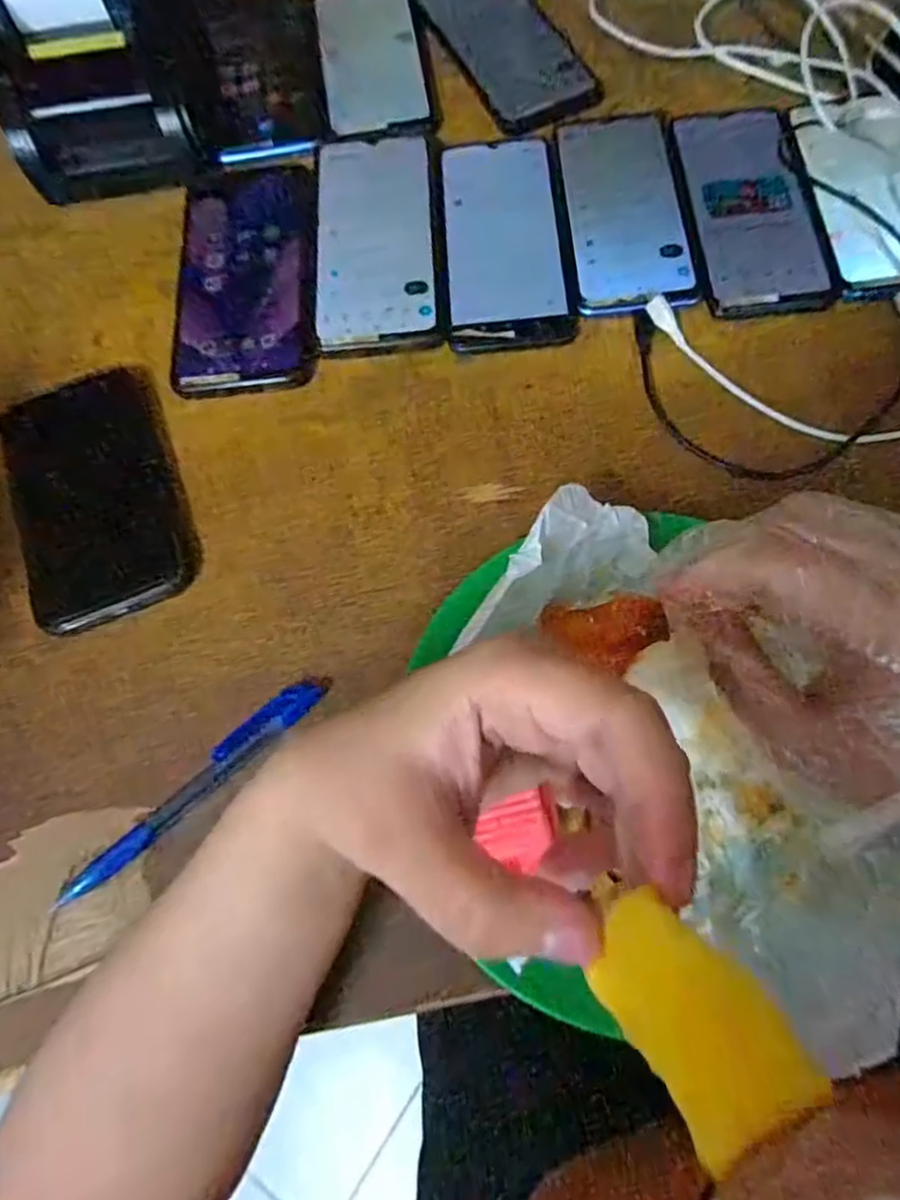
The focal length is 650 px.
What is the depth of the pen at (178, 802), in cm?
29.3
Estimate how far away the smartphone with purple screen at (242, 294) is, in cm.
39.4
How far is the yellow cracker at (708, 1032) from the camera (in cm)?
12.4
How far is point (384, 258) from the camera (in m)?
0.399
